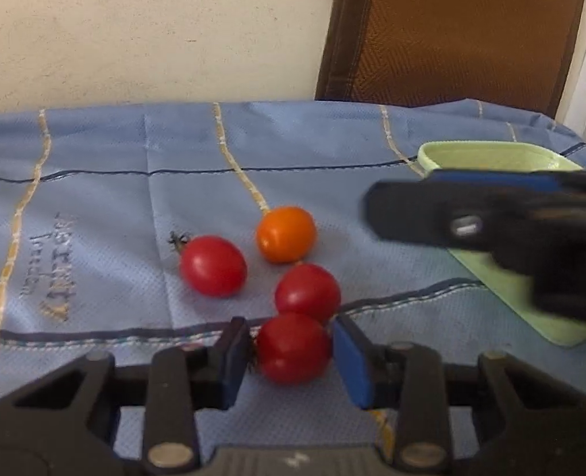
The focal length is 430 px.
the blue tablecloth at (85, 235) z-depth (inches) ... 8.8
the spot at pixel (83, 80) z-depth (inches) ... 13.3
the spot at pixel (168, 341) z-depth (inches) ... 6.9
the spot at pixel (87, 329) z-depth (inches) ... 6.7
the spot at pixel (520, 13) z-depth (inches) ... 16.1
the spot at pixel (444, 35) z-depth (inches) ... 15.8
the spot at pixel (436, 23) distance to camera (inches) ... 15.3
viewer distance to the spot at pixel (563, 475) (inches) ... 1.9
